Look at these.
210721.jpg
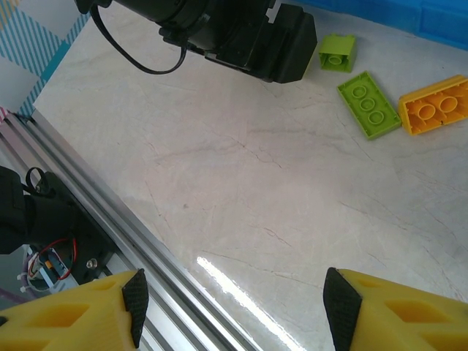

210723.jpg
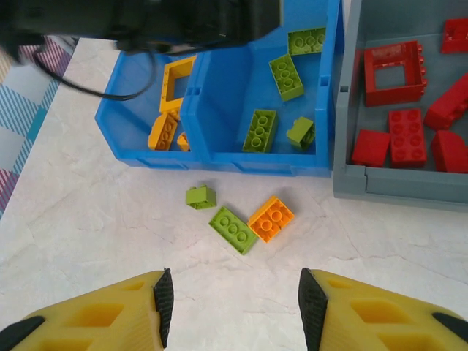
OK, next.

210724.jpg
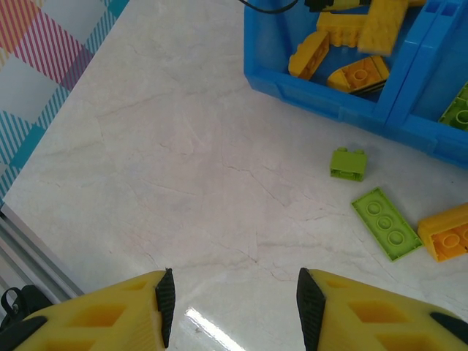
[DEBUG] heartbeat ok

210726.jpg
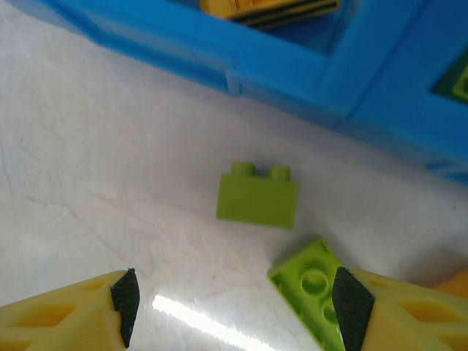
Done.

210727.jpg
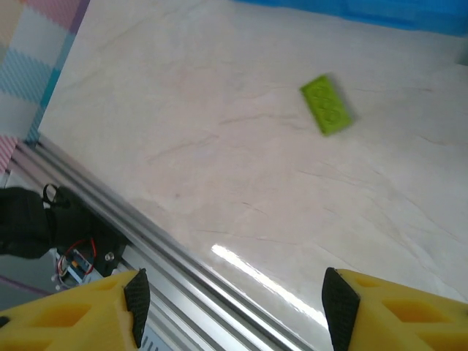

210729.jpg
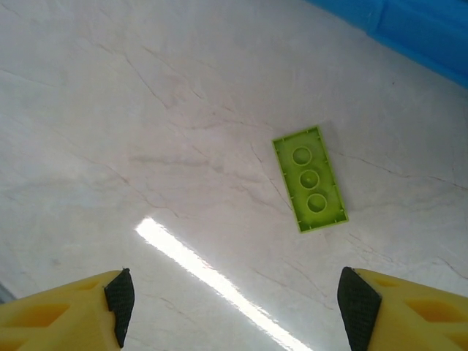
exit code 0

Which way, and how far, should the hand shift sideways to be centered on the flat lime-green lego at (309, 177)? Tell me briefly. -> 4.9 centimeters to the right.
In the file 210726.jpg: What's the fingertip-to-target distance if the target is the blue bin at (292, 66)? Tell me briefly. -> Estimated at 7.1 centimeters.
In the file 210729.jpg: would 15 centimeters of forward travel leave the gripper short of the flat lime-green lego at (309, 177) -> No.
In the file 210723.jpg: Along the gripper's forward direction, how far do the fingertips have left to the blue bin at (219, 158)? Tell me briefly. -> 26.1 centimeters or so.
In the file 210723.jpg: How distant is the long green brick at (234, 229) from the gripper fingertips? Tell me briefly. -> Approximately 27.5 centimeters.
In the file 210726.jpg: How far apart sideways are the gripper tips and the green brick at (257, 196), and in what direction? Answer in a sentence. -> It's 0.9 centimeters to the right.
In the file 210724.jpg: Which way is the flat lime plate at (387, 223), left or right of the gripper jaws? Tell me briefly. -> Should be right.
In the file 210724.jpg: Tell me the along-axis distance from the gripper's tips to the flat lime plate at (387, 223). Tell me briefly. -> Around 15.2 centimeters forward.
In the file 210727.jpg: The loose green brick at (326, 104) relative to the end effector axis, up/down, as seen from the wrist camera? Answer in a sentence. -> Go 0.6 centimeters up.
